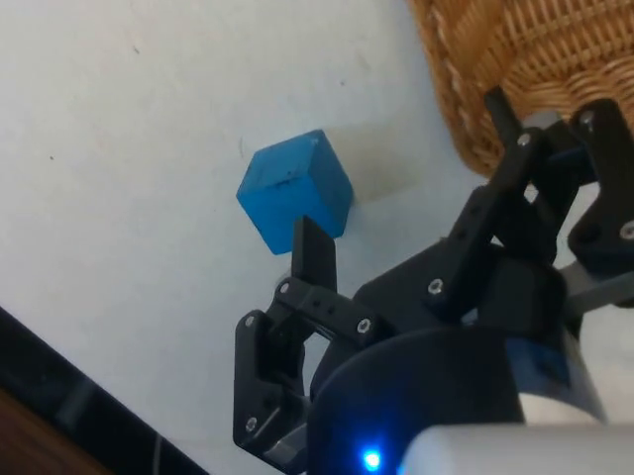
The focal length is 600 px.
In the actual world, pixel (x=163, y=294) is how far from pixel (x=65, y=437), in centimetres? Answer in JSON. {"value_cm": 37.0}
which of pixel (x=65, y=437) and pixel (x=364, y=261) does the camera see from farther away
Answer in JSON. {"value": "pixel (x=65, y=437)"}
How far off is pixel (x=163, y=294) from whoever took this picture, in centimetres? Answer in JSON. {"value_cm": 49.3}
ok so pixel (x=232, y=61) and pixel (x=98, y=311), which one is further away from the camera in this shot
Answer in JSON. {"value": "pixel (x=98, y=311)"}
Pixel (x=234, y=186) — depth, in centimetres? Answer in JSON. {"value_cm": 41.0}
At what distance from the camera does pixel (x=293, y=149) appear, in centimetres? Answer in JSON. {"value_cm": 36.3}
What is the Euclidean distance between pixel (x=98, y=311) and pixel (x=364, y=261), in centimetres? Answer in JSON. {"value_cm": 24.2}
